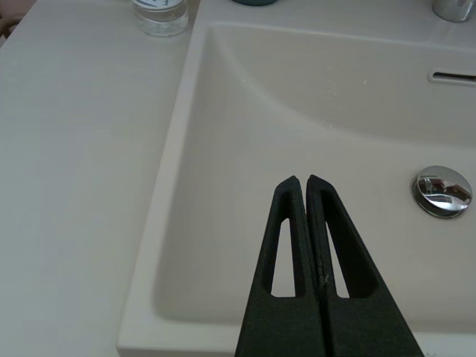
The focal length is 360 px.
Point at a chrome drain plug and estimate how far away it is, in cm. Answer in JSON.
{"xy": [441, 189], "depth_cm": 43.7}
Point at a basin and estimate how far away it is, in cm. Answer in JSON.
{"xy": [313, 96], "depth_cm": 45.0}
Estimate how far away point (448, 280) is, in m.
0.385
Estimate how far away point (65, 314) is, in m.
0.287
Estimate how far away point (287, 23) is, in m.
0.405
